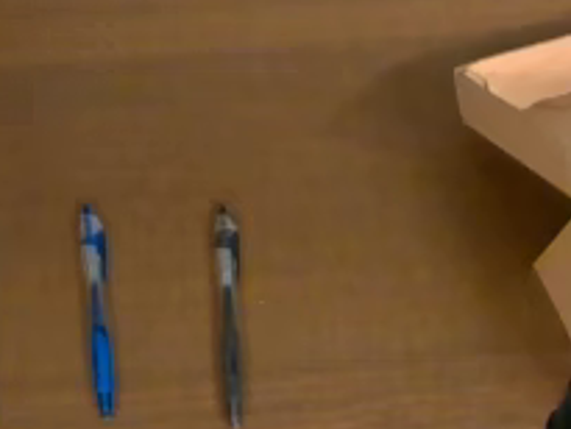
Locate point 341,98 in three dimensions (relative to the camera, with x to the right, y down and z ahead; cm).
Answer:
(3.7, -8.3, 65.6)

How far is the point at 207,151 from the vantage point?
63.7cm

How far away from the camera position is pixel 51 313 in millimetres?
590

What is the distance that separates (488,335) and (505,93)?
16.3cm

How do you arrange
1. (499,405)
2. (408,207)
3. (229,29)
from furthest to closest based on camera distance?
(229,29) > (408,207) > (499,405)

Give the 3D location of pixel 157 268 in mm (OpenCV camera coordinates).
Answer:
(-86, 36, 604)

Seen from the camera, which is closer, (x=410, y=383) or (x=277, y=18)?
(x=410, y=383)

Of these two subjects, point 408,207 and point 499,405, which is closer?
point 499,405

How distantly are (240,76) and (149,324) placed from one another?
0.193 m

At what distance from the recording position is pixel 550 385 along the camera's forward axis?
23.18 inches

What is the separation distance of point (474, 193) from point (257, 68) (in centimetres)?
17.3

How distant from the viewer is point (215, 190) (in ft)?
2.056

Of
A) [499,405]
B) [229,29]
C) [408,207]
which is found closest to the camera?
[499,405]

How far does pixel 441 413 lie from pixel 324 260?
0.374ft

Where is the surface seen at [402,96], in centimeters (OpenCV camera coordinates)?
(8.0, -8.5, 65.9)

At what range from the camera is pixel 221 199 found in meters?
0.624

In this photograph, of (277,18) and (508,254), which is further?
(277,18)

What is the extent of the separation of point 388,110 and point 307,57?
0.070m

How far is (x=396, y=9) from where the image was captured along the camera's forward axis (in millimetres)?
687

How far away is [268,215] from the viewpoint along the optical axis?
621 mm

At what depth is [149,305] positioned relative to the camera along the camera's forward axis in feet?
1.950

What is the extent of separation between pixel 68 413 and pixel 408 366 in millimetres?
211

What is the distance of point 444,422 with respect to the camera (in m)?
0.578
